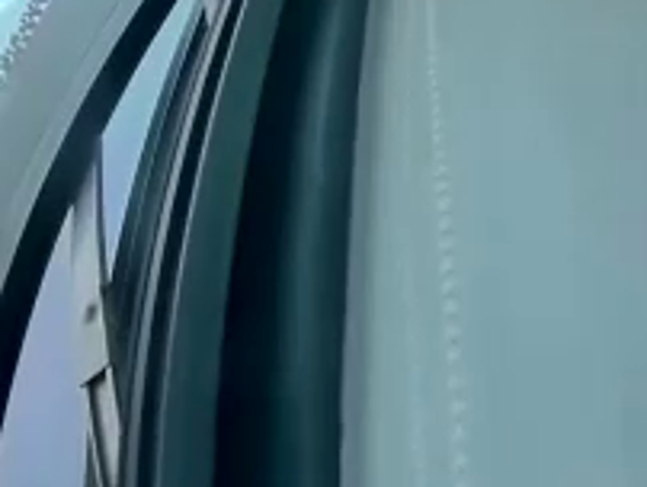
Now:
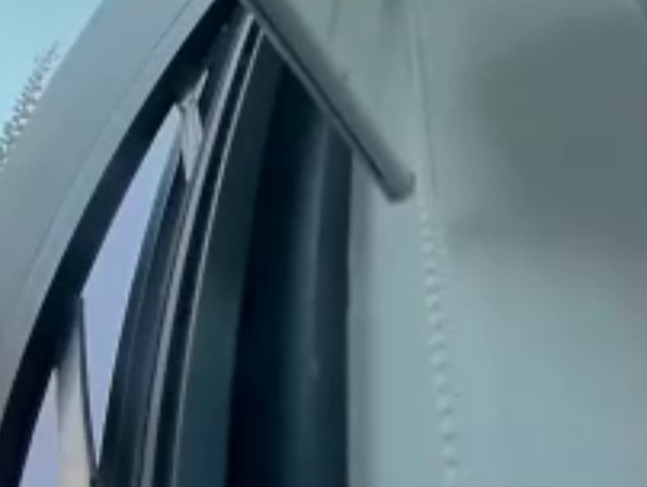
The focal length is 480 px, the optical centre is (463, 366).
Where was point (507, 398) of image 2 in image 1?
[500, 211]
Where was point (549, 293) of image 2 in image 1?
[545, 121]
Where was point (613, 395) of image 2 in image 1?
[599, 207]
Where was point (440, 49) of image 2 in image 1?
out of view
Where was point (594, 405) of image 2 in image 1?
[580, 215]
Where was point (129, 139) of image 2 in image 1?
out of view
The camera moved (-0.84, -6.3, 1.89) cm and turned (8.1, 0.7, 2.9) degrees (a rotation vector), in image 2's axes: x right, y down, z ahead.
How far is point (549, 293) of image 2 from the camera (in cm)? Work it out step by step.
Match in image 1: (545, 121)
Lens distortion: too large to triangulate
Depth by eye ≈ 24.6 cm
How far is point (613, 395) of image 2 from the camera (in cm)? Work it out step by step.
Match in image 1: (599, 207)
Lens distortion: too large to triangulate
Depth by eye ≈ 21.8 cm
